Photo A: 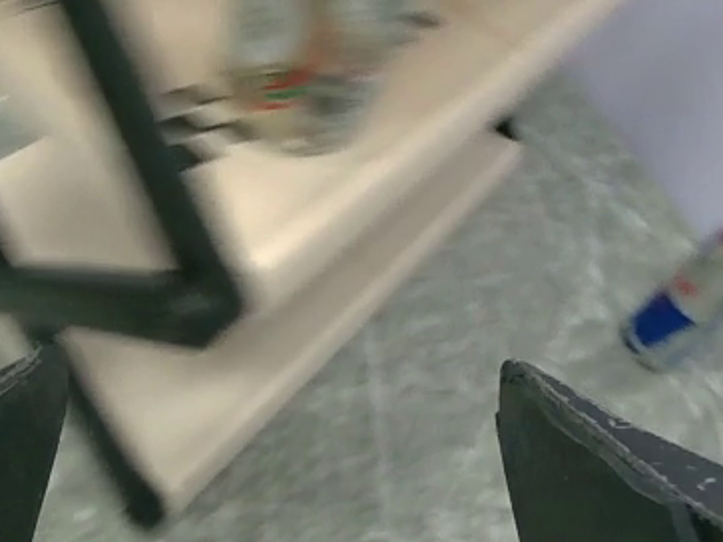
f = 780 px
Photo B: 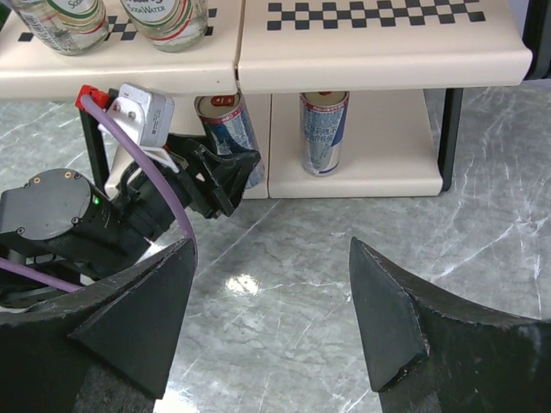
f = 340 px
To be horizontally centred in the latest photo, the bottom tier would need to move left.
